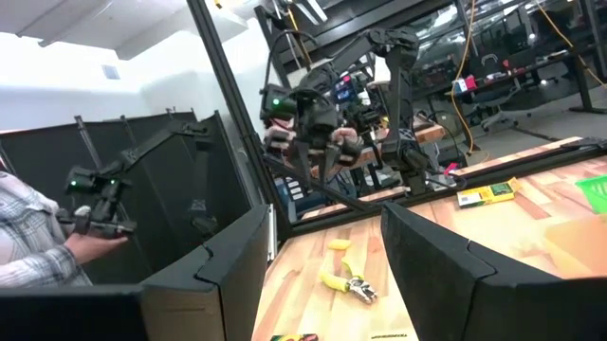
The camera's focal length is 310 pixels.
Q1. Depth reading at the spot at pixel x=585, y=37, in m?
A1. 3.47 m

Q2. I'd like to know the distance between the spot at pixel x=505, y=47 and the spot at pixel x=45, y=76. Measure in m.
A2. 4.88 m

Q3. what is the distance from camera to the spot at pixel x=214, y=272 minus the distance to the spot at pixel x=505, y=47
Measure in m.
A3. -3.51 m

